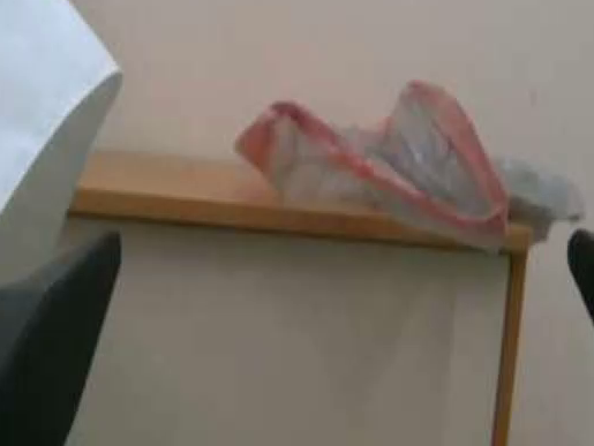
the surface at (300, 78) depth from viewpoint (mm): 734
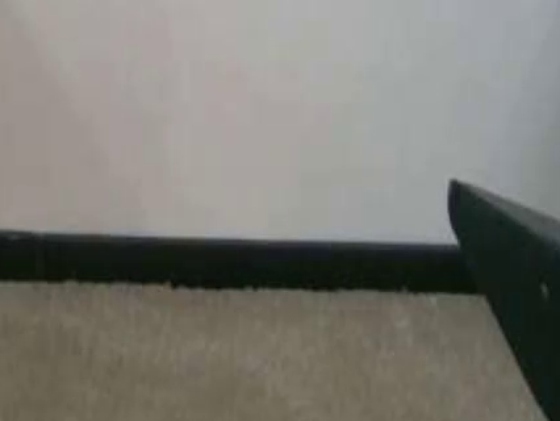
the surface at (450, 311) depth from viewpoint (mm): 877
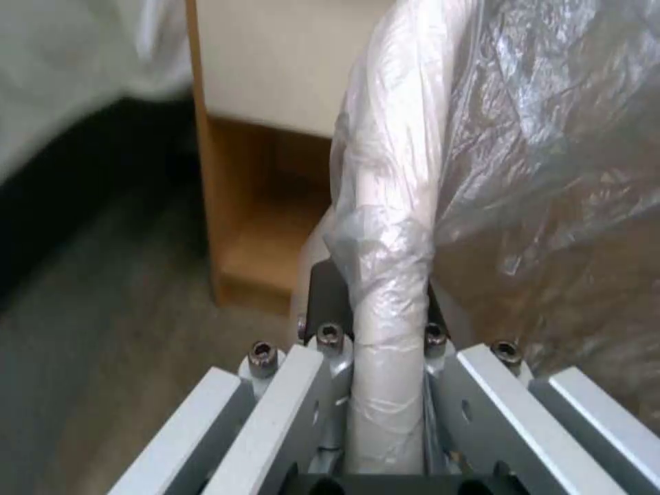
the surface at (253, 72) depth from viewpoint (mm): 400
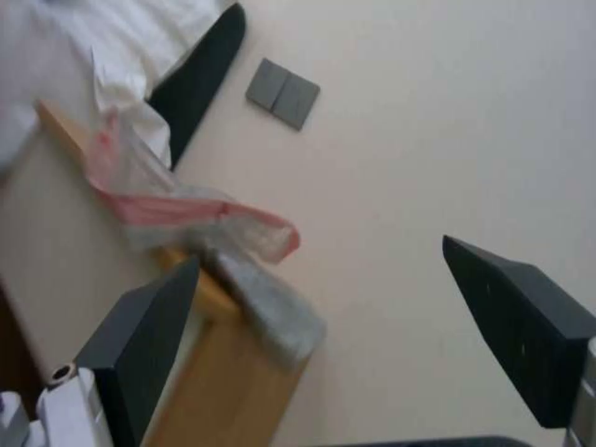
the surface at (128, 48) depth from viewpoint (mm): 603
